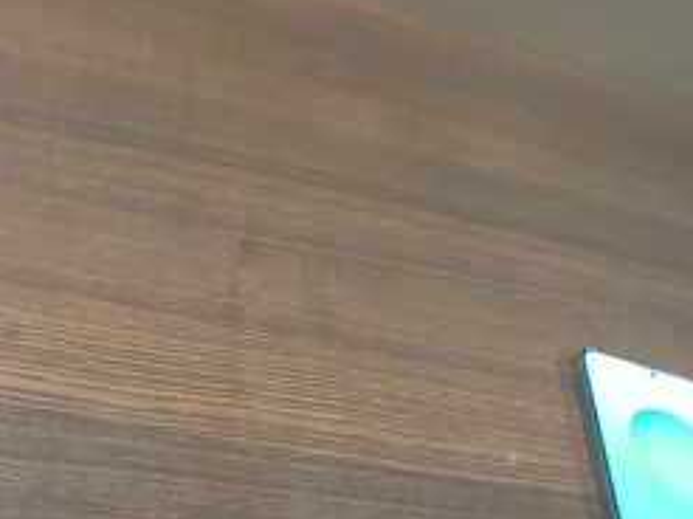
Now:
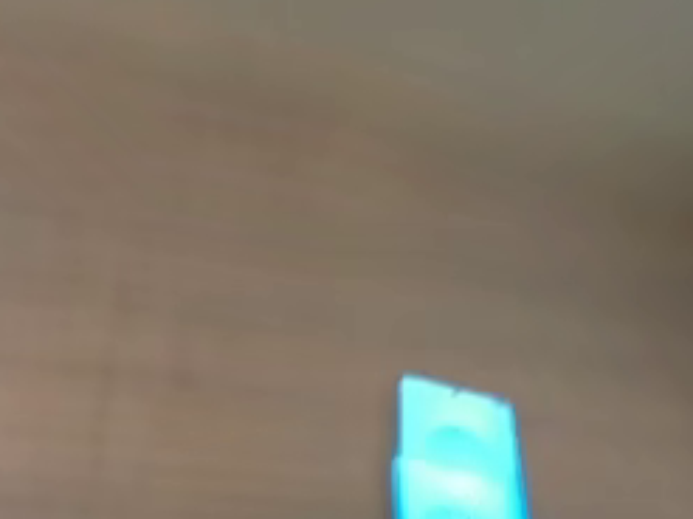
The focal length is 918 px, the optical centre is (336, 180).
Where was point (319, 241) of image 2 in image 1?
[463, 201]
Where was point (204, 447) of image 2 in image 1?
[361, 409]
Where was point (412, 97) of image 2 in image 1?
[549, 63]
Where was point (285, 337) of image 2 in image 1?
[441, 296]
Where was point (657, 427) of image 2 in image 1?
out of view
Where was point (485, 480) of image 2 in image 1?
out of view
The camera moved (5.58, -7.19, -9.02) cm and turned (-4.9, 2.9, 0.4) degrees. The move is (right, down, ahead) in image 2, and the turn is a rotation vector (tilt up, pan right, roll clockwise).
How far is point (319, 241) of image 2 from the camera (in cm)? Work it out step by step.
Same point in image 1: (463, 201)
Lens distortion: small
With the camera's turn undone = (463, 201) rotated by (4.9, -2.9, -0.4) degrees = (416, 122)
Shift in y = 122 - 241 = -119 px
Pixels from centre = 122 - 180 = -58 px
Depth = (focal length × move down - pixels from centre × move ahead) / shift = (918 × (-7.19) - (-58) × (-9.02)) / (-119) = (-6600.42 - 523.16) / (-119) = -7123.58 / (-119) = 59.9 cm
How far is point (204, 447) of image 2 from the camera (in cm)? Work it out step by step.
Same point in image 1: (361, 409)
Lens distortion: small
With the camera's turn undone = (361, 409) rotated by (4.9, -2.9, -0.4) degrees = (316, 327)
Shift in y = 327 - 447 = -120 px
Pixels from centre = 327 - 180 = 147 px
Depth = (focal length × move down - pixels from centre × move ahead) / shift = (918 × (-7.19) - 147 × (-9.02)) / (-120) = (-6600.42 - (-1325.94)) / (-120) = -5274.48 / (-120) = 44.0 cm
